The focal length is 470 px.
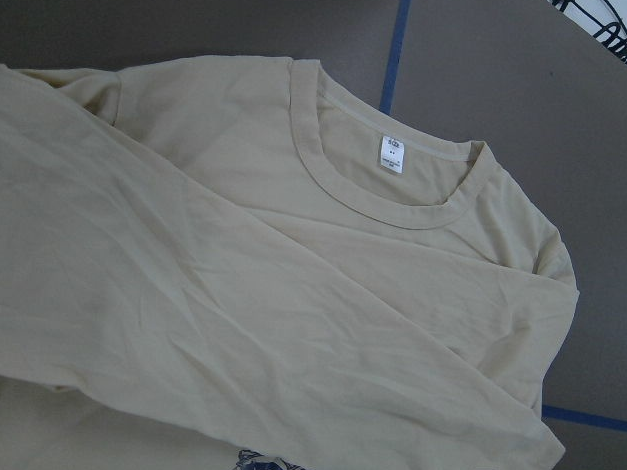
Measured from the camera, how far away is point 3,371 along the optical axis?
0.194 m

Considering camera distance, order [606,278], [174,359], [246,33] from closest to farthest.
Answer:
[174,359] → [246,33] → [606,278]

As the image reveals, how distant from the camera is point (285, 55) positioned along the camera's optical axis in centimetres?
32.0

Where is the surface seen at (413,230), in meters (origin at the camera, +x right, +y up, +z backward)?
(0.076, 0.003, -0.354)

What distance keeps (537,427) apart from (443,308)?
12.1cm

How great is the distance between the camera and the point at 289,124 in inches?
12.27

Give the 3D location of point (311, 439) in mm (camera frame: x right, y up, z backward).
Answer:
(-1, -124, -283)

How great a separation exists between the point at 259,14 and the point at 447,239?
0.216m

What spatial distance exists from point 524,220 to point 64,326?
1.193 ft

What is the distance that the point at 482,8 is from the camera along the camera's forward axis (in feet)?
1.400

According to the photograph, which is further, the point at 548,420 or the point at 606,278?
the point at 606,278

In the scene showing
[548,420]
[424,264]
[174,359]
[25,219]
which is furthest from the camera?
[548,420]

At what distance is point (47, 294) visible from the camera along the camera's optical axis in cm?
21.6

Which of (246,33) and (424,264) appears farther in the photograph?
(424,264)

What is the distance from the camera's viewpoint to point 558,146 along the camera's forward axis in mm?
458

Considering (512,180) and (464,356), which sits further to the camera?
(512,180)

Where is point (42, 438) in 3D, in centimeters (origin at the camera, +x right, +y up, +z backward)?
(-13.2, -9.9, -22.5)

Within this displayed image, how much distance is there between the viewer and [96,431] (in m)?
0.237

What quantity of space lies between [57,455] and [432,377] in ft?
0.771

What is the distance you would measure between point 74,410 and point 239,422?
3.34 inches

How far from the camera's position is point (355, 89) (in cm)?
34.5

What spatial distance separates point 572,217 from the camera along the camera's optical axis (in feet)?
1.493

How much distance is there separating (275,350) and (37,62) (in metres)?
0.205
